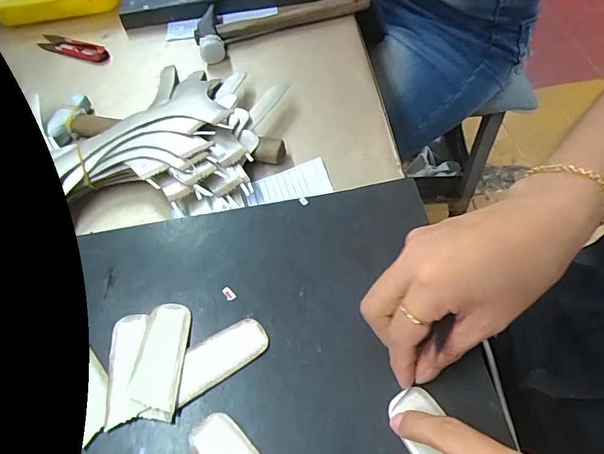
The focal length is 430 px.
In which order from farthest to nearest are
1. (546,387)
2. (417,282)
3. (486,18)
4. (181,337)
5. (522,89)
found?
(522,89), (486,18), (546,387), (181,337), (417,282)

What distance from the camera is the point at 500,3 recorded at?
59.6cm

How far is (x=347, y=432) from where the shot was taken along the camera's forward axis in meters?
0.26

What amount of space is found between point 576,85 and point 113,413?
1650 millimetres

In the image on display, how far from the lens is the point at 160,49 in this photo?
0.54 meters

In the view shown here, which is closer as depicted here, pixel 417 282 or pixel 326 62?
pixel 417 282

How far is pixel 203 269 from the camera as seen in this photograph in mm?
329

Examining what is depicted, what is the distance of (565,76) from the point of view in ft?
5.09

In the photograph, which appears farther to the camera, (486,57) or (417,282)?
(486,57)

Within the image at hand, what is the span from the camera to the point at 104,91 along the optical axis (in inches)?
19.41

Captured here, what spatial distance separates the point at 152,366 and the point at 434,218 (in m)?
0.87

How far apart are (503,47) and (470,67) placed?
5.9 cm

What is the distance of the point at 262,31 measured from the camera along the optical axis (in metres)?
0.51

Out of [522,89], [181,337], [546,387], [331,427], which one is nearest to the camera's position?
[331,427]

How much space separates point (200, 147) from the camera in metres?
0.37

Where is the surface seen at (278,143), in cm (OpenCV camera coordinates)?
(-2.2, -7.8, 40.1)

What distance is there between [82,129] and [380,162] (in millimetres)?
307

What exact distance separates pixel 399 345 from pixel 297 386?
0.08 metres

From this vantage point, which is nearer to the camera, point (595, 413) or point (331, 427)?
point (331, 427)

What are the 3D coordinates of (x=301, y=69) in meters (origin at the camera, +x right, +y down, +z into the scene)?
(0.000, -0.178, 0.480)

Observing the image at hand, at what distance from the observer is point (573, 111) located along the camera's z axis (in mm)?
1371

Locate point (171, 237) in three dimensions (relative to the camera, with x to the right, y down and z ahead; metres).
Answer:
(-0.106, 0.009, 0.345)

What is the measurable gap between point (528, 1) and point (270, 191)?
1.657 feet
